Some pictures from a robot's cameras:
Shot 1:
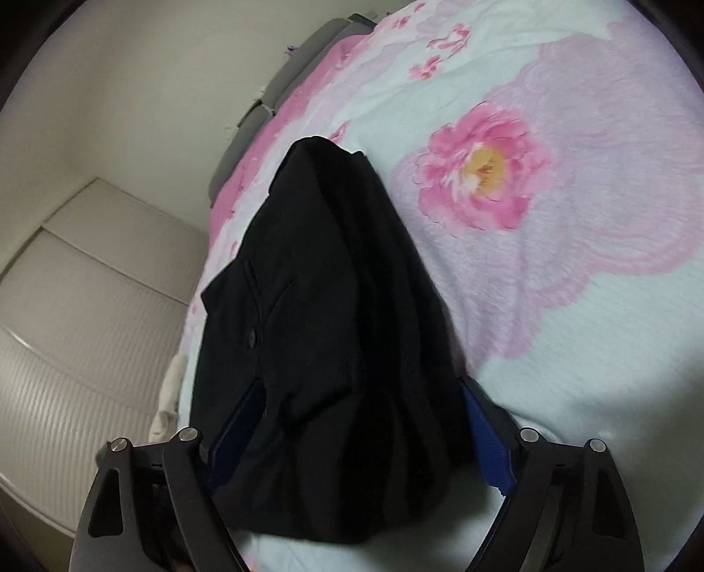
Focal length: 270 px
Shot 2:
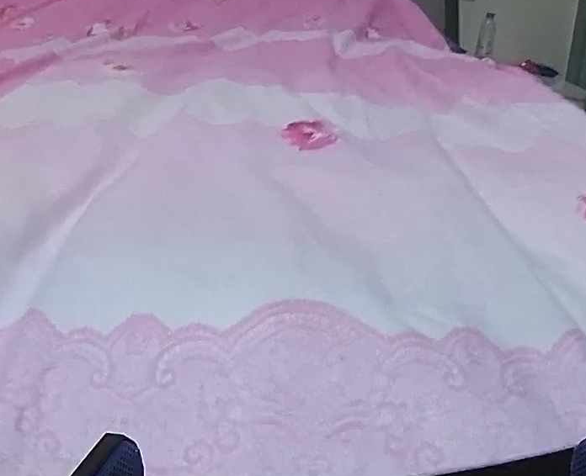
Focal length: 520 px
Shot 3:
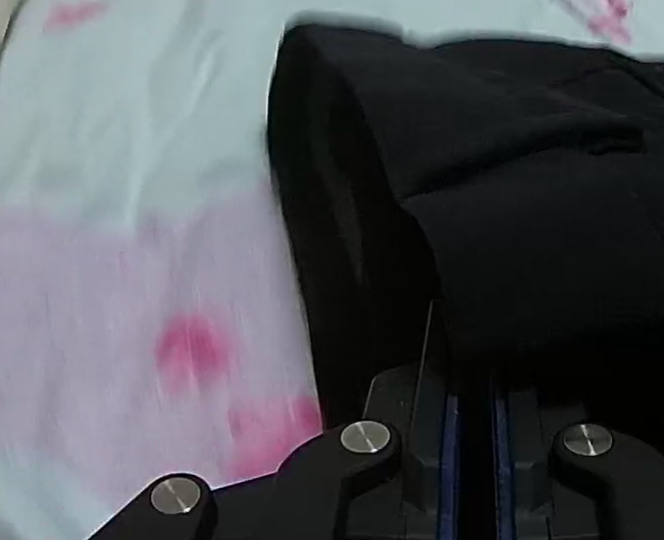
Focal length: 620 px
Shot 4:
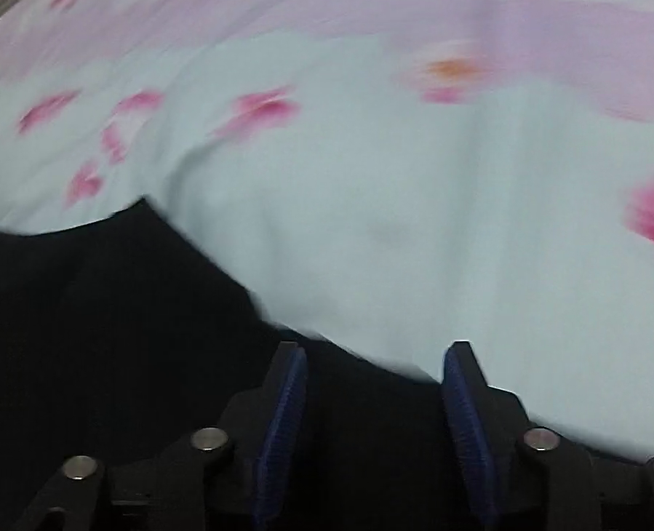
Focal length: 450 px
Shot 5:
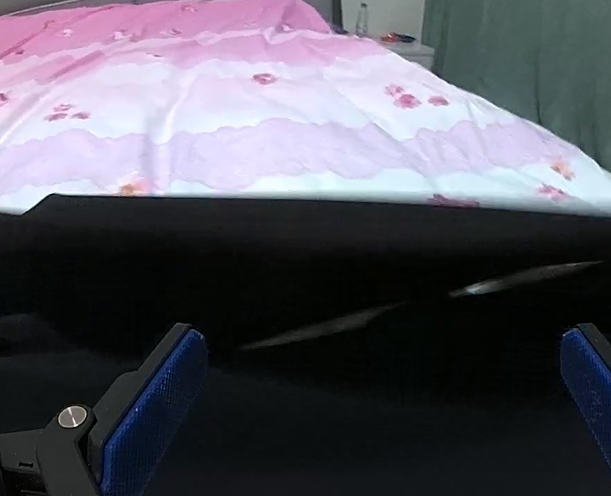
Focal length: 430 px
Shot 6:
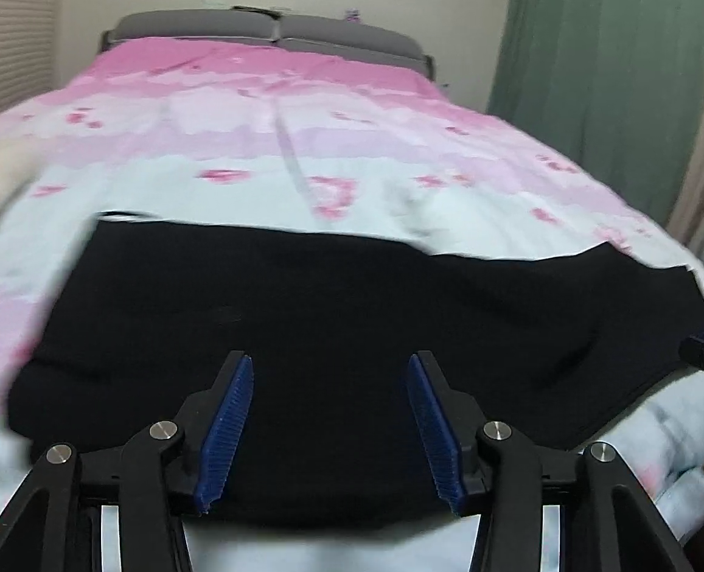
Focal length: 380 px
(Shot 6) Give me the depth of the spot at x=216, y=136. 54.3 cm
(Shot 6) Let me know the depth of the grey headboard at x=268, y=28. 163.6 cm
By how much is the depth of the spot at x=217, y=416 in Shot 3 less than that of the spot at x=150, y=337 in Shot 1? 126.9 cm
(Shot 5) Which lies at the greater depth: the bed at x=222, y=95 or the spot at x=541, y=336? the bed at x=222, y=95
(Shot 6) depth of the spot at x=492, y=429 7.9 cm
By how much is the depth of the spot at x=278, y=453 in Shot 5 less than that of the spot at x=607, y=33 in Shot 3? 12.5 cm
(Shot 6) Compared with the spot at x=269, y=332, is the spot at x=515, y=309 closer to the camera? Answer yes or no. no
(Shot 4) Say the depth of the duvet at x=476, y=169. 22.2 cm
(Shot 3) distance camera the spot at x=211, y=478 16.8 cm
